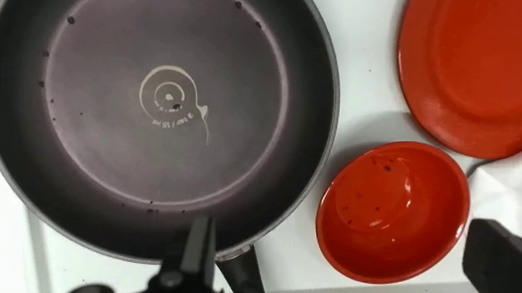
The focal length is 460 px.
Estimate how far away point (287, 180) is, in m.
0.482
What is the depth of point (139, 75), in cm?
45.0
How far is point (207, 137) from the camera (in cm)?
48.1
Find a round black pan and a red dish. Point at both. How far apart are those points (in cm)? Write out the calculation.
Round black pan: at (158, 95), depth ≈ 45.9 cm
Red dish: at (391, 218), depth ≈ 53.9 cm
Difference in the image plane ≈ 28.8 cm
Depth difference = 53.9 - 45.9 = 8.0 cm
Distance = sqrt(difference in the image plane^2 + depth difference^2) = sqrt(28.8^2 + 8.0^2) = 29.9 cm
